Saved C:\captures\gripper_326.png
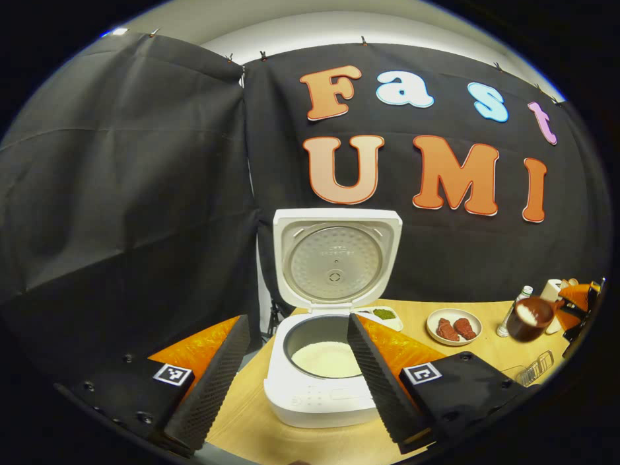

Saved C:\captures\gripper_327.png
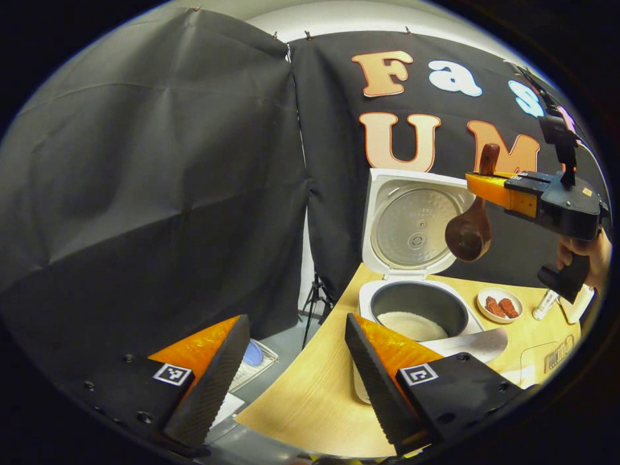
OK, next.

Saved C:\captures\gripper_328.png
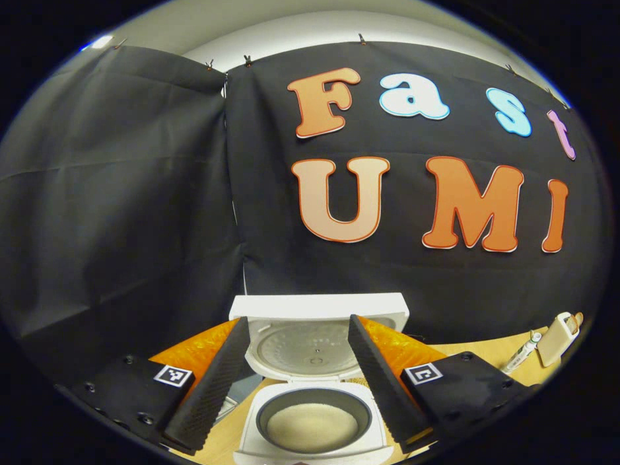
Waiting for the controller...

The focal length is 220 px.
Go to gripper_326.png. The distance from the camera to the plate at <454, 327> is 0.478 m.
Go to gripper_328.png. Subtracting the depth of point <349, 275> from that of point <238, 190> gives 0.122 m.
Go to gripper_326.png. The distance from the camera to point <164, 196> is 0.514 m.
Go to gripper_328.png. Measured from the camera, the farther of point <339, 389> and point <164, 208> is point <164, 208>.
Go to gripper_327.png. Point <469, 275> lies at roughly 0.688 m from the camera.
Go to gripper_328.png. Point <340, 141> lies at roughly 0.629 m from the camera.
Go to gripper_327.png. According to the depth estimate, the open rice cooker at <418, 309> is 0.428 m from the camera.
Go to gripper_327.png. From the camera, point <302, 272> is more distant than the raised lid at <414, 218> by 0.867 m.
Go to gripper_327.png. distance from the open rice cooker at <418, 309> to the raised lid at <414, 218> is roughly 0.249 m
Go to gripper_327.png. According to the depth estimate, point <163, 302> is 0.397 m from the camera.
